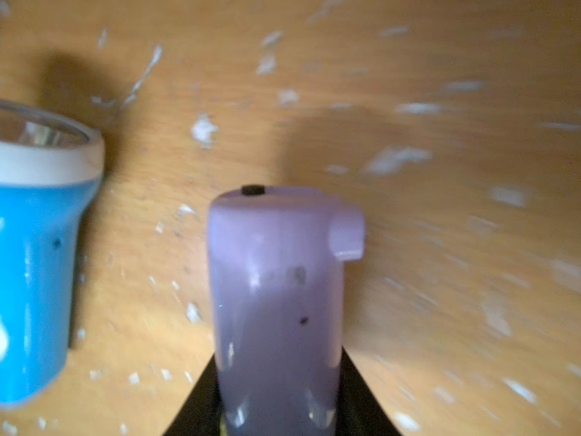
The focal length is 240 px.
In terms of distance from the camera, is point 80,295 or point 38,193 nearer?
point 38,193

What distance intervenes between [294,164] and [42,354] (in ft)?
0.434

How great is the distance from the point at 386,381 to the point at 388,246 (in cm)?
6.1

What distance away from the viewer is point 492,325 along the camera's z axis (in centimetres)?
10.9

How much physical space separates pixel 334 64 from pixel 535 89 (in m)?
0.069

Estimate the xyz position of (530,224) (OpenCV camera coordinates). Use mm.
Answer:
(90, 2, 100)

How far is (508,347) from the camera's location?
0.365ft

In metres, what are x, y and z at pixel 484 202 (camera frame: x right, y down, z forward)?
(0.073, -0.006, 0.099)

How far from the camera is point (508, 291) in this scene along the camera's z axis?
106 millimetres

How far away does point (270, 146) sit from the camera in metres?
0.097

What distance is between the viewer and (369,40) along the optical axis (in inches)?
3.50

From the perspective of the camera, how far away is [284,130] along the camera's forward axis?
0.096 metres

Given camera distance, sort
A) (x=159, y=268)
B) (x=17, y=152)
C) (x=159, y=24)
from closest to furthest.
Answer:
(x=17, y=152), (x=159, y=24), (x=159, y=268)

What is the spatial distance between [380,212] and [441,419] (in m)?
0.098

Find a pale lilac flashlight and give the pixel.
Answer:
[279,283]

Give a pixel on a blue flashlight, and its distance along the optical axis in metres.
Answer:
(12, 283), 0.077 metres

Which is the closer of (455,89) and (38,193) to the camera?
(38,193)

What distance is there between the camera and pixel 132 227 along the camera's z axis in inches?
4.15

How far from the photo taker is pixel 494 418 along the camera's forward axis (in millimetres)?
119
